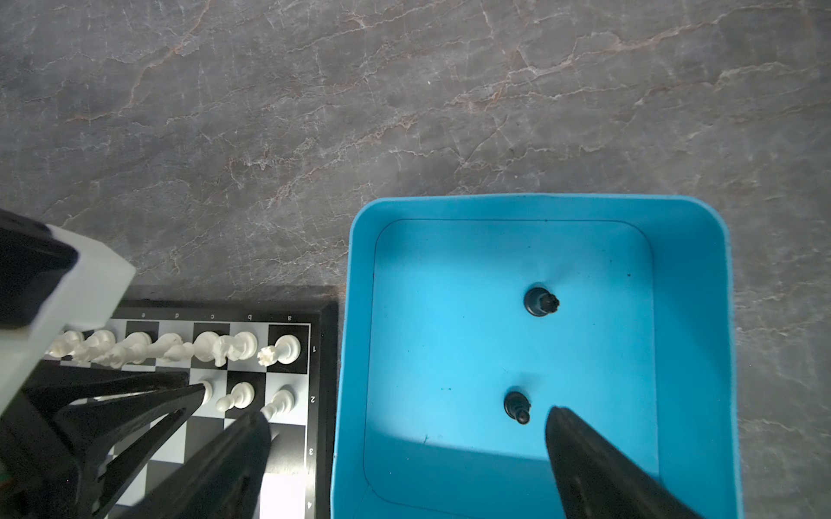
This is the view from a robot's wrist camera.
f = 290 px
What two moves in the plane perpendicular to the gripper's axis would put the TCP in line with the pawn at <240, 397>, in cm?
To center the pawn at <240, 397> on the tool axis, the gripper moves 11.0 centimetres left and 8.2 centimetres down.

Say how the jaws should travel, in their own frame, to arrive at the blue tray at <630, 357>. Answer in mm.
Go 141 millimetres right, 46 millimetres down and 72 millimetres forward.

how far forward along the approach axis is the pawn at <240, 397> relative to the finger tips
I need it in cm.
Something like 7.6 centimetres.

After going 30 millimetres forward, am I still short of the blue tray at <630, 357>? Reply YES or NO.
YES

